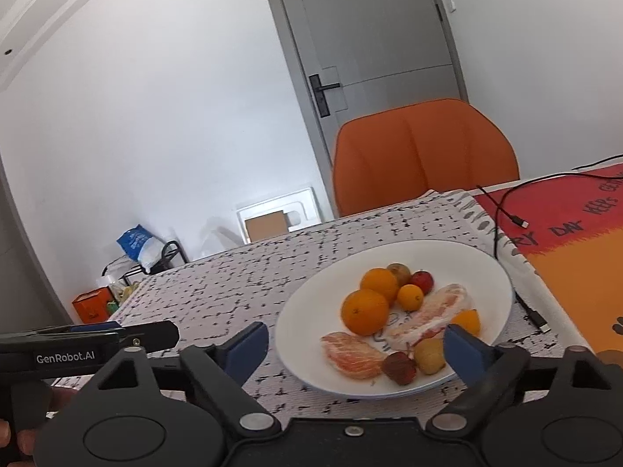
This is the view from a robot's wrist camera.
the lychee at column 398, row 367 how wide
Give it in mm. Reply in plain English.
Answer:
Width-wise, the lychee at column 398, row 367 comes in at 25 millimetres.
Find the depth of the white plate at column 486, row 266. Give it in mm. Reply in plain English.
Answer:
The white plate at column 486, row 266 appears at a camera distance of 280 millimetres.
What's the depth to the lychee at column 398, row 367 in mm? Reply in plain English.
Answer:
Relative to the camera, the lychee at column 398, row 367 sits at a depth of 218 millimetres.
